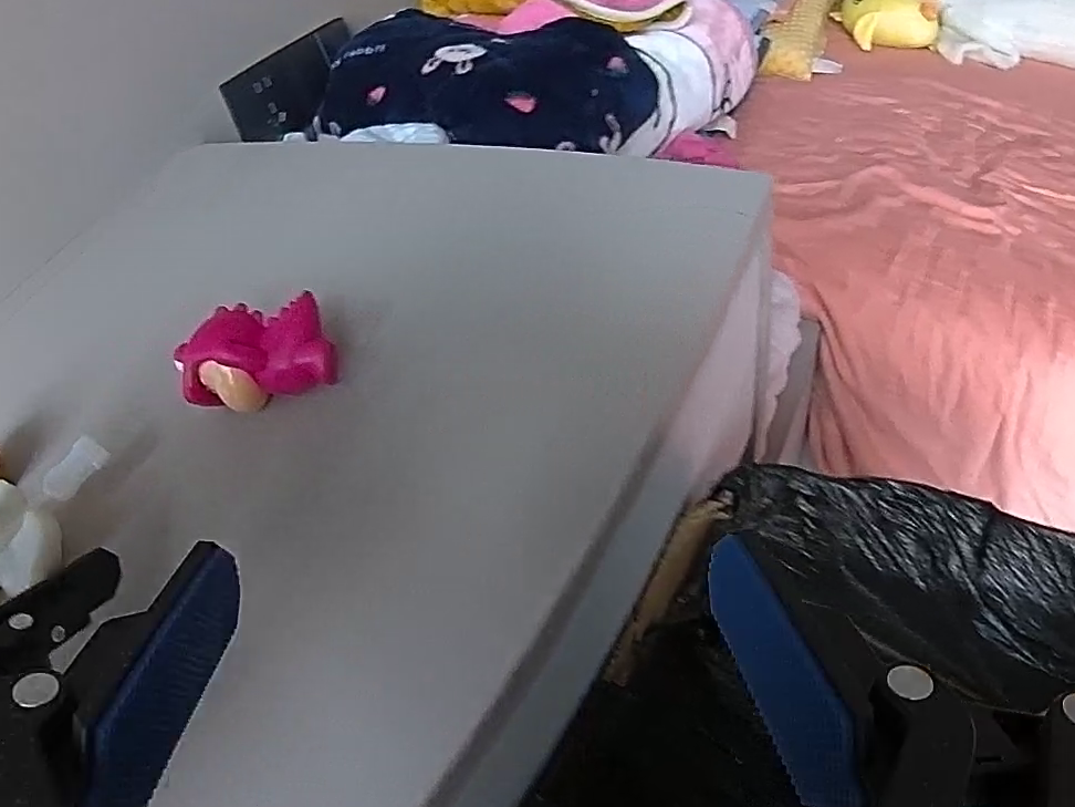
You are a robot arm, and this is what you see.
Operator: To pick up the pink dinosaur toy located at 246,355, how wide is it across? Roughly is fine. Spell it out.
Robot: Forty millimetres.
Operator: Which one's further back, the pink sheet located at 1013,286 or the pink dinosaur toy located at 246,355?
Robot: The pink sheet.
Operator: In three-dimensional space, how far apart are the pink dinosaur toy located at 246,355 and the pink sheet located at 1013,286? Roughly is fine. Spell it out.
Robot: Seven hundred forty-seven millimetres.
